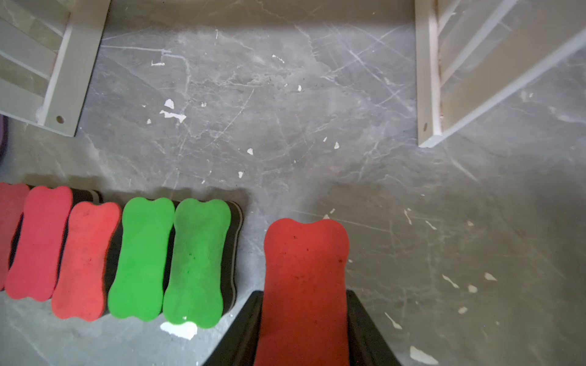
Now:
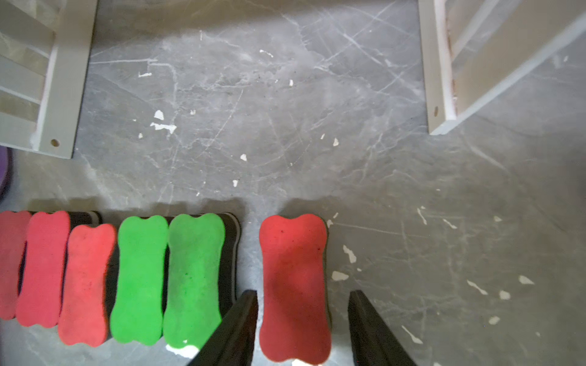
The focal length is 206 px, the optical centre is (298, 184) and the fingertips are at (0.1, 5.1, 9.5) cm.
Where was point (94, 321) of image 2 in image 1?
[92, 296]
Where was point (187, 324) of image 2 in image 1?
[188, 301]
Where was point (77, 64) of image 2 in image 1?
[89, 45]
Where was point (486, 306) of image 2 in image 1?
[456, 298]
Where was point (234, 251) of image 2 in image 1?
[236, 237]
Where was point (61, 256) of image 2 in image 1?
[60, 230]
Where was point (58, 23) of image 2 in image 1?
[74, 3]
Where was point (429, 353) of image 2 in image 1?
[407, 337]
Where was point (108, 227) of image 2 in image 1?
[113, 206]
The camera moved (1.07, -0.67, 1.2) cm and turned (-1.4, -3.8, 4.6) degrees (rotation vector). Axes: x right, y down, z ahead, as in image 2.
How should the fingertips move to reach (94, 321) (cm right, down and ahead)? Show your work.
Match in image 1: (92, 296)
Lens distortion: small
With the camera's turn undone = (92, 296) rotated by (1.4, 3.8, -4.6) degrees = (129, 298)
Disparity in x = 129 - 94 = 35 px
Pixels from centre = 129 - 298 = -169 px
Depth = (focal length * move right - pixels from centre * move ahead) / disparity = (206 * 1.07 - (-169) * 1.2) / 35 = (220.42 - (-202.8)) / 35 = 423.22 / 35 = 12.1 cm
Right of the camera ~ -12.0 cm
Down from the camera ~ 7.5 cm
Offset = (right, down, depth) - fingertips = (-12.0, 7.5, 12.1) - (0.1, 5.1, 9.5) = (-12.1, 2.4, 2.6) cm
Between the fingers? no
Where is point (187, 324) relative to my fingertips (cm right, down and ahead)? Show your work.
Match in image 1: (188, 301)
Lens distortion: small
With the camera's turn undone = (188, 301) rotated by (1.4, 3.8, -4.6) degrees = (215, 299)
Disparity in x = 215 - 187 = 28 px
Pixels from centre = 215 - 298 = -83 px
Depth = (focal length * move right - pixels from centre * move ahead) / disparity = (206 * 1.07 - (-83) * 1.2) / 28 = (220.42 - (-99.6)) / 28 = 320.02 / 28 = 11.4 cm
Right of the camera ~ -6.2 cm
Down from the camera ~ 7.2 cm
Offset = (right, down, depth) - fingertips = (-6.2, 7.2, 11.4) - (0.1, 5.1, 9.5) = (-6.3, 2.1, 1.9) cm
Between the fingers? no
